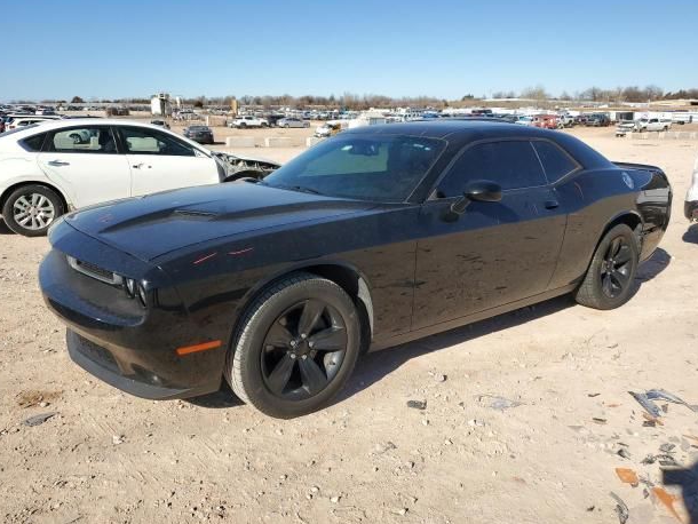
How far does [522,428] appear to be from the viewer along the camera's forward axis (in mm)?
3197

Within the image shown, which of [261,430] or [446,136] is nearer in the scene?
[261,430]

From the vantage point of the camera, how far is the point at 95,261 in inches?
115

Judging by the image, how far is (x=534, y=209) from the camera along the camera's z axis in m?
4.20

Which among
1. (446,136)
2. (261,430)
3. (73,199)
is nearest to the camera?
(261,430)

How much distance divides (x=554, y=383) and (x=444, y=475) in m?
1.33

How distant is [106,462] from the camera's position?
9.22 feet

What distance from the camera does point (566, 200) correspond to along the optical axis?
446 cm

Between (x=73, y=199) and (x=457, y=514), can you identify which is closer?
(x=457, y=514)

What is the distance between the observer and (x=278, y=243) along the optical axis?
9.80 feet

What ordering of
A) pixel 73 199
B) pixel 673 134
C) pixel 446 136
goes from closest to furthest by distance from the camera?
pixel 446 136 → pixel 73 199 → pixel 673 134

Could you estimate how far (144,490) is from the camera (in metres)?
2.61

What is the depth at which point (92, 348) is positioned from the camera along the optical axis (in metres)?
3.11

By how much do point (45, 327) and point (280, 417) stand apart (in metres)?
2.29

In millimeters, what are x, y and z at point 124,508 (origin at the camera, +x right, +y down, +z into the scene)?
(-968, 1061, 2492)

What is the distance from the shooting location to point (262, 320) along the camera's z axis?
290 centimetres

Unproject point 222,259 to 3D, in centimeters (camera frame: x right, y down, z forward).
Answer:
(-61, -1, 279)

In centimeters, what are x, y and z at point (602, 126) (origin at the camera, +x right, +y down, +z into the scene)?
(3153, -1687, 7134)

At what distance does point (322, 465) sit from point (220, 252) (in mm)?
1155

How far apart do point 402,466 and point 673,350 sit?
8.62 feet

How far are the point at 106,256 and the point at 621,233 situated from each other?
165 inches

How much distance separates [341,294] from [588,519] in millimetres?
1591

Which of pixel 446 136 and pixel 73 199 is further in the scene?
pixel 73 199
